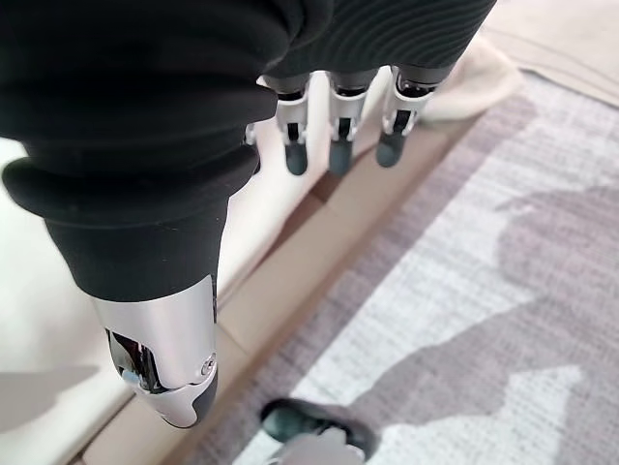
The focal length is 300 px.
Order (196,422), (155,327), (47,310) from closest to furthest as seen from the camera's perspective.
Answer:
(155,327)
(196,422)
(47,310)

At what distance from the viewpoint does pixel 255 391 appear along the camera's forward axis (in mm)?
561

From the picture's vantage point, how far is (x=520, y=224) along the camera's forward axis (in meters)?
0.634

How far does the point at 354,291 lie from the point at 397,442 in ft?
0.856

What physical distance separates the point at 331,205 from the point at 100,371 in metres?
0.334

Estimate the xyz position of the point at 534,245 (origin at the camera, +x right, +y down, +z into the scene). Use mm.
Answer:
(469, -3, 611)

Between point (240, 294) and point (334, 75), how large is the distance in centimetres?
31.3

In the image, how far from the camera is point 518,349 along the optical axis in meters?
0.533

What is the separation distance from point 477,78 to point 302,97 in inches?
18.89

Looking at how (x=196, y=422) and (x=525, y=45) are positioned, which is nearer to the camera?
(x=196, y=422)

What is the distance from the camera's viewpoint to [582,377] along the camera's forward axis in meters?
0.497

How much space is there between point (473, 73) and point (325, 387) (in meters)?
0.563

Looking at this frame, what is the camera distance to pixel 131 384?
2.91 inches

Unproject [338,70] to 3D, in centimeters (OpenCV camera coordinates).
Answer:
(1.4, -5.9, 10.4)

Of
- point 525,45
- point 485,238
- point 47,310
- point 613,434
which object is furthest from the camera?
point 525,45

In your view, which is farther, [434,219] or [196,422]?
[434,219]

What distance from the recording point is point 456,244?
635 millimetres

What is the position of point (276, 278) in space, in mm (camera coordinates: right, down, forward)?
(-27, 41, 399)

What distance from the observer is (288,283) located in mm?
400

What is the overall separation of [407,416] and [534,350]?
0.246 metres

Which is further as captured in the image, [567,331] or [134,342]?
[567,331]

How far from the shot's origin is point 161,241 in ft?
0.179

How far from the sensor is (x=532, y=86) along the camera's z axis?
2.512 feet
